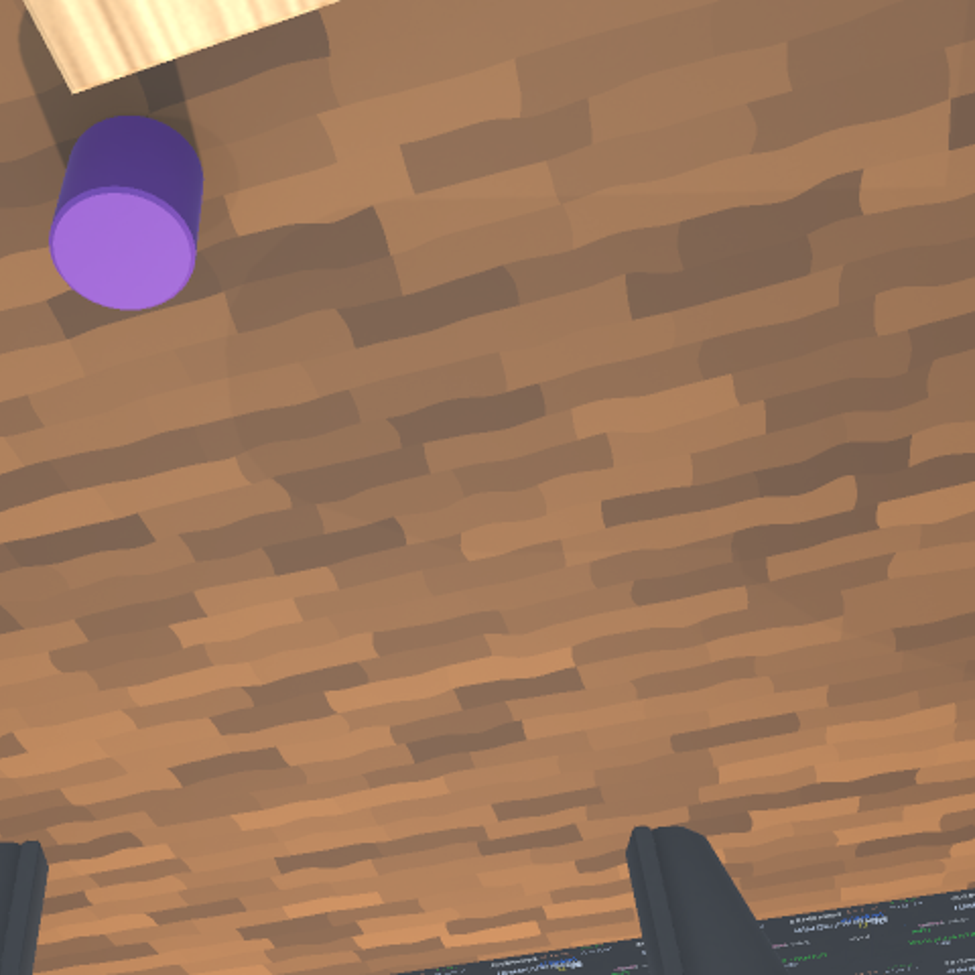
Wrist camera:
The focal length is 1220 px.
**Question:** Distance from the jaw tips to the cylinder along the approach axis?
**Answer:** 7.9 cm

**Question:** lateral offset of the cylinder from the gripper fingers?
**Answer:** Left 2.7 cm

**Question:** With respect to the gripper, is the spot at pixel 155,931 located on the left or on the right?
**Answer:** Left

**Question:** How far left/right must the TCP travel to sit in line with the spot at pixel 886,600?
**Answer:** Right 11.9 cm

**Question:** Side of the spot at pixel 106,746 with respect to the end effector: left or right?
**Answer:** Left

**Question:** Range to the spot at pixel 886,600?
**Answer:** 25.7 cm

